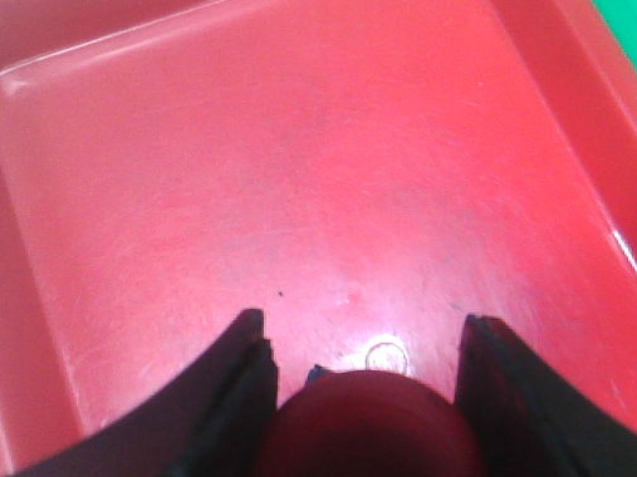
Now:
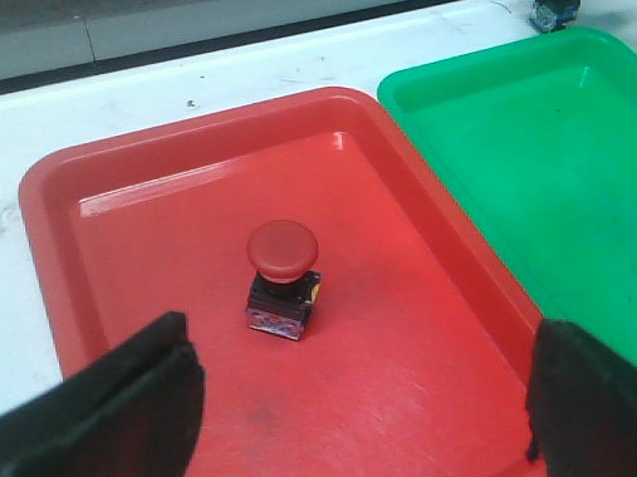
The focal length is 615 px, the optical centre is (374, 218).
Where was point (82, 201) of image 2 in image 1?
[0, 75]
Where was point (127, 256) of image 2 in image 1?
[82, 179]
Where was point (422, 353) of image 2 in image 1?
[567, 373]
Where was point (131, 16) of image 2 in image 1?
out of view
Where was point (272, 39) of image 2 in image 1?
out of view
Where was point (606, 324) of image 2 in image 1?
out of view
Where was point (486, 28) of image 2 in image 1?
out of view
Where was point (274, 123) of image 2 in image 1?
out of view
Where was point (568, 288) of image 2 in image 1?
out of view
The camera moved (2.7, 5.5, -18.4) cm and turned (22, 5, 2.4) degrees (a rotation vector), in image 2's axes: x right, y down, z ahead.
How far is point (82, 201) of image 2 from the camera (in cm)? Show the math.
In image 1: (0, 75)
Lens distortion: small
Corrected for the turn = (0, 75) rotated by (-22, -5, -2.4) degrees = (-75, 331)
Disparity in x = -75 - 82 = -157 px
Pixels from centre = -75 - 374 = -449 px
Depth = (focal length * move right - pixels from centre * move ahead) / disparity = (615 * 2.7 - (-449) * (-18.4)) / (-157) = (1660.5 - 8261.6) / (-157) = -6601.1 / (-157) = 42.0 cm
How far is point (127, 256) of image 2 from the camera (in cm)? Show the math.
In image 1: (82, 179)
Lens distortion: small
Corrected for the turn = (82, 179) rotated by (-22, -5, -2.4) degrees = (-3, 442)
Disparity in y = 442 - 256 = 186 px
Pixels from centre = 442 - 218 = 224 px
Depth = (focal length * move down - pixels from centre * move ahead) / disparity = (615 * 5.5 - 224 * (-18.4)) / 186 = (3382.5 - (-4121.6)) / 186 = 7504.1 / 186 = 40.3 cm
